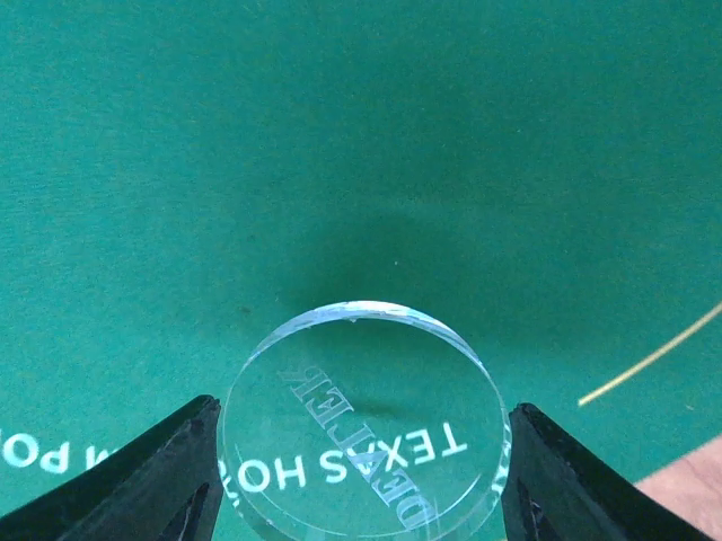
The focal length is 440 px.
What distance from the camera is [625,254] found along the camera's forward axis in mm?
119

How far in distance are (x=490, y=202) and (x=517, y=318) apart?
0.111 feet

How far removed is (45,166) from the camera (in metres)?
0.110

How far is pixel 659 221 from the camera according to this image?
11.7 centimetres

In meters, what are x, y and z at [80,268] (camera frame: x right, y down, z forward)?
(-0.075, 0.000, 0.117)

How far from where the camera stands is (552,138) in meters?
0.111

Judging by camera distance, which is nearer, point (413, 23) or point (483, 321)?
point (413, 23)

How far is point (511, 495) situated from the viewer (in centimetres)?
9.0

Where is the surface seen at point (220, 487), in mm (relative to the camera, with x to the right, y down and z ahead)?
(-30, 48, 95)

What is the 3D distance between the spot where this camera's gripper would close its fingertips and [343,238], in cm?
4.6

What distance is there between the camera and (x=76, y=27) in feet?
0.334

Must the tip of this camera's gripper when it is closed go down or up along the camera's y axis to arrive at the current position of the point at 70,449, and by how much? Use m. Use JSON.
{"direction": "down", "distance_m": 0.022}

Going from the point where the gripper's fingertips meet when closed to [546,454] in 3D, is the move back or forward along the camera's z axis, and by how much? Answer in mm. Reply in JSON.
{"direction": "back", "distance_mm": 21}

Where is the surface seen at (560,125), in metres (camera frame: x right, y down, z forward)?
(0.050, -0.036, 0.110)

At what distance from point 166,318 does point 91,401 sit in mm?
36

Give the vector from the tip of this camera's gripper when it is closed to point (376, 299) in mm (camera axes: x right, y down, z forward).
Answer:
(3, -24, 25)

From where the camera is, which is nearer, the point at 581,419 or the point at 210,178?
the point at 210,178

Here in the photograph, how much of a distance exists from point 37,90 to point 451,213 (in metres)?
0.106

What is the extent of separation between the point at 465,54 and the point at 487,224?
0.042 m

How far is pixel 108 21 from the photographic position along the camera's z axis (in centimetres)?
10.2

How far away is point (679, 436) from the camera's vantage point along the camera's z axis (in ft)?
0.441

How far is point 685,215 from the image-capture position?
11.6cm

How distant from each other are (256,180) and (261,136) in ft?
0.036

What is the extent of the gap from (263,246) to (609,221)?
0.092 m
